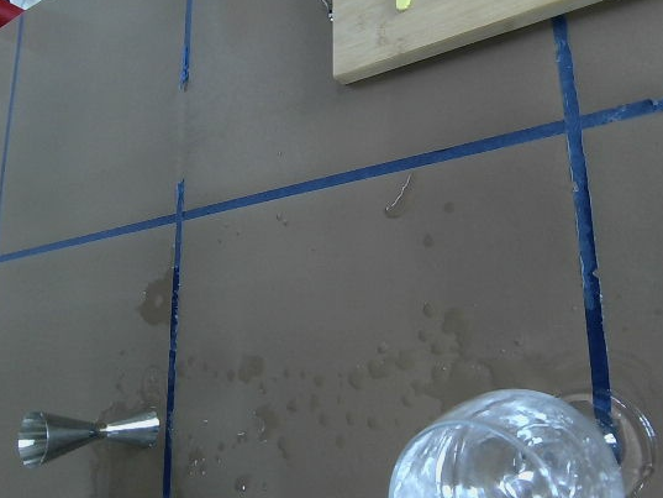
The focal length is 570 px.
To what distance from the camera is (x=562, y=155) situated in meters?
0.385

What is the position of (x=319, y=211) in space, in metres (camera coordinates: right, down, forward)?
(-0.011, -0.033, 0.501)

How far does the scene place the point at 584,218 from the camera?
370 millimetres

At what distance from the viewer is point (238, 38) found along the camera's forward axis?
1.972 feet

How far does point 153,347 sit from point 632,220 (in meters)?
0.464

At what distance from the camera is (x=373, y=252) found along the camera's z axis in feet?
1.514

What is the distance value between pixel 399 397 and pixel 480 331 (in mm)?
81

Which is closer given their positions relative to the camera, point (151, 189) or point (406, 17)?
point (406, 17)

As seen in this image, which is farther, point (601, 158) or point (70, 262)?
point (70, 262)

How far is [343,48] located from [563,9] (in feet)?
0.597

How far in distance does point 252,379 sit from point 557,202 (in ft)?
0.982

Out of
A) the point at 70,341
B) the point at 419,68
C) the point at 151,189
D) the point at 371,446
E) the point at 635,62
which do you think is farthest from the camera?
the point at 70,341

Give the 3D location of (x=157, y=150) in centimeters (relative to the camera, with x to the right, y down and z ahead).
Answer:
(-19.7, -11.2, 65.1)

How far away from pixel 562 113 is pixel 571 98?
1.1cm

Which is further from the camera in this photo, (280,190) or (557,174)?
(280,190)

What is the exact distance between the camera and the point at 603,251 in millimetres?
361

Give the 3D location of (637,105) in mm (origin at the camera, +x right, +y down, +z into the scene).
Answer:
(198, -93, 362)

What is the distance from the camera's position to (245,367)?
52.2 cm

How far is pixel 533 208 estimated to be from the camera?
1.283 ft

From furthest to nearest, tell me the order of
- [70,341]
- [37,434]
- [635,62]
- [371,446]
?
1. [70,341]
2. [37,434]
3. [371,446]
4. [635,62]

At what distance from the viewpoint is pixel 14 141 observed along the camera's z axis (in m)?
0.861

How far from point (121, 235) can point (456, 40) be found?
43.4cm

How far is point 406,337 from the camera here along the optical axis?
43.2 centimetres
